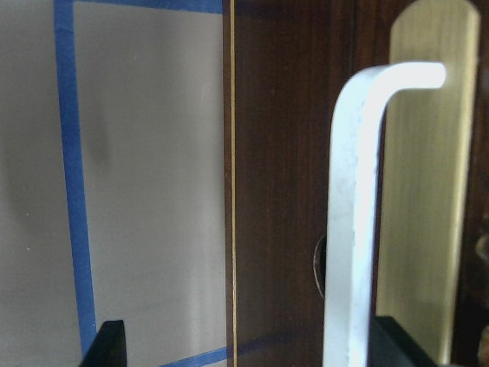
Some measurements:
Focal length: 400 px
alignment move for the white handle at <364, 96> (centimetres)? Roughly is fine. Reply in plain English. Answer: Correction is 3 centimetres to the right and 9 centimetres up.
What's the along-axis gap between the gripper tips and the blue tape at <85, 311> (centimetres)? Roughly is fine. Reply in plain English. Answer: It's 8 centimetres.
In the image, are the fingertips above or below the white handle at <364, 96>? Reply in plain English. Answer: The fingertips appear below the white handle at <364, 96> in the image.
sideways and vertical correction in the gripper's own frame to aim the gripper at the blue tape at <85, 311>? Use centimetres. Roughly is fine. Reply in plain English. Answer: The in-plane displacement from the gripper axis to the blue tape at <85, 311> amounts to 9 centimetres to the left and 3 centimetres down.
